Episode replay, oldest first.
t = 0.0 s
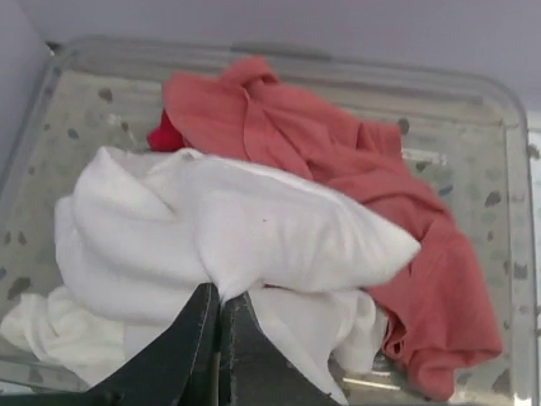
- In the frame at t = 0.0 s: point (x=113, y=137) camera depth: 51 centimeters
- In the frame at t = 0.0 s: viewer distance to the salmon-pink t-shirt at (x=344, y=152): 44 centimeters
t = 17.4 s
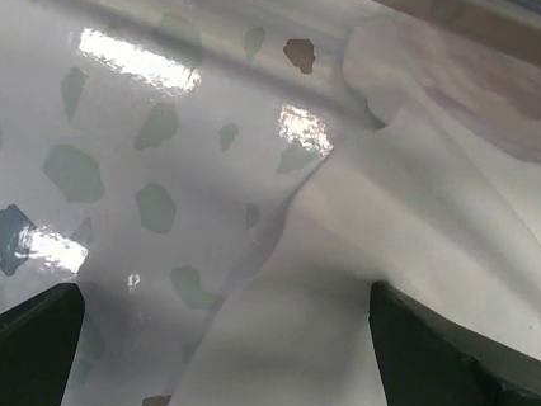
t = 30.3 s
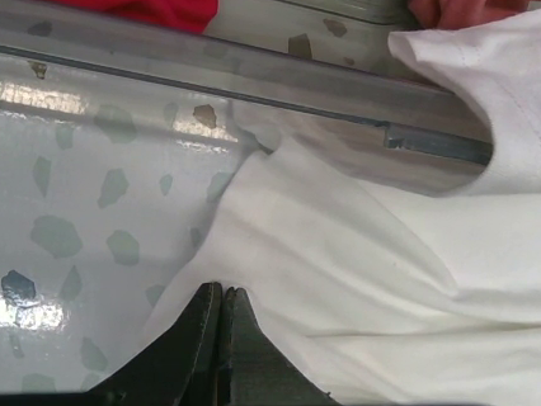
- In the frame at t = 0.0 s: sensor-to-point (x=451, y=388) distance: 38 centimeters
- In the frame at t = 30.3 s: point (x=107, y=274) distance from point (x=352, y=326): 11 centimeters
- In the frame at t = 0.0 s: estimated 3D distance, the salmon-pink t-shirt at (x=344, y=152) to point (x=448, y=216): 10 centimeters
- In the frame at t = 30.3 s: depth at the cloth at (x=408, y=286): 23 centimeters
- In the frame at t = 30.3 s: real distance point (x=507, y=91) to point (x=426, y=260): 11 centimeters
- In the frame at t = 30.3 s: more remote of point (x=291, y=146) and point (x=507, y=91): point (x=291, y=146)
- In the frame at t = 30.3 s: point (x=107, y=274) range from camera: 20 centimeters
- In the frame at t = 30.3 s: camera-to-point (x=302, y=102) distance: 12 centimeters
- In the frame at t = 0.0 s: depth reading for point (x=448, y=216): 42 centimeters
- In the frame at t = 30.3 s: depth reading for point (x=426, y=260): 23 centimeters
